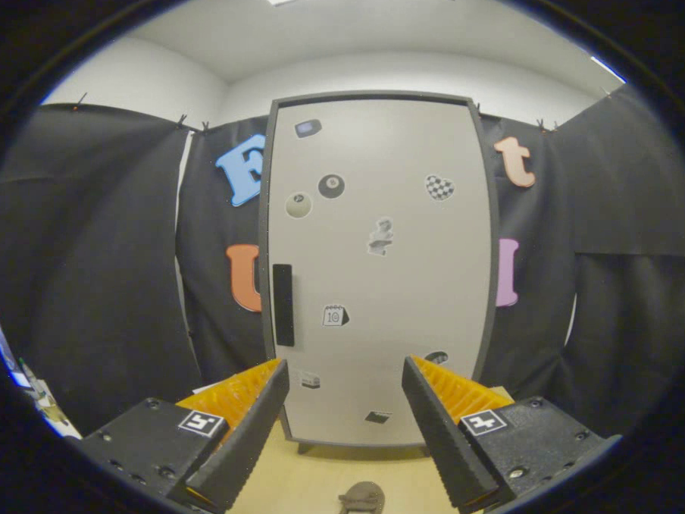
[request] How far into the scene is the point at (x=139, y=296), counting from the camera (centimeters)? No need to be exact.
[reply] 74 centimeters
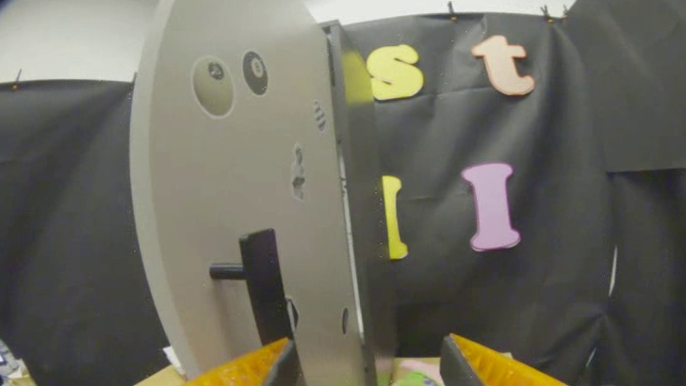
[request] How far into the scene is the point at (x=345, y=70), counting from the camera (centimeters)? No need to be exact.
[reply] 45 centimeters
